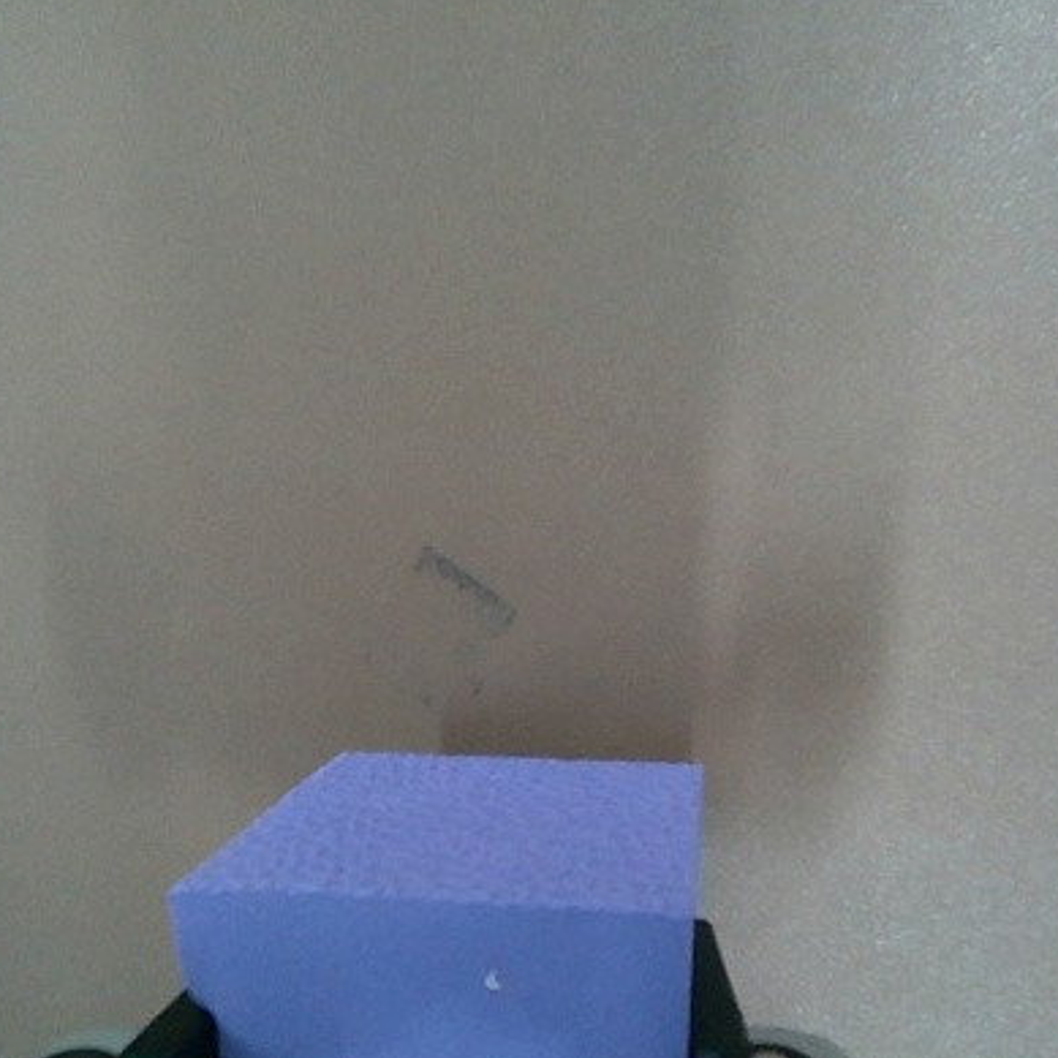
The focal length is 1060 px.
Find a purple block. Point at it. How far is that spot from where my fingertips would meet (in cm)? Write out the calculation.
Where the fingertips would meet: at (472, 1008), depth ≈ 16.4 cm
Purple block: at (436, 953), depth ≈ 11.2 cm
Forward = object depth - fingertip depth = 11.2 - 16.4 = -5.2 cm
Right of the fingertips ≈ -0.1 cm
Down from the fingertips ≈ -2.6 cm
Total distance = sqrt(forward^2 + right^2 + down^2) = sqrt((-5.2)^2 + (-0.1)^2 + (-2.6)^2) = 5.8 cm
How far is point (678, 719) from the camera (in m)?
0.179
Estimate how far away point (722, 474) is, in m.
0.174
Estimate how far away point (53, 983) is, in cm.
20.5
